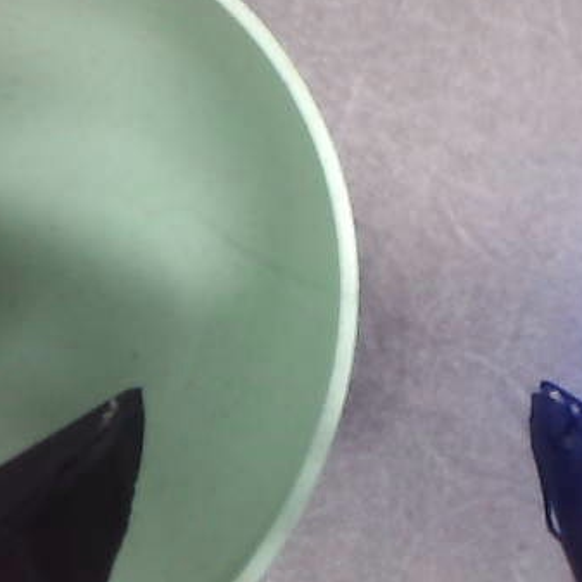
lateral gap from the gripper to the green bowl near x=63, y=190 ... Left: 7.4 cm
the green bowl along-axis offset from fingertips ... 8.9 cm
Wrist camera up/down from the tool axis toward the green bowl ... Up
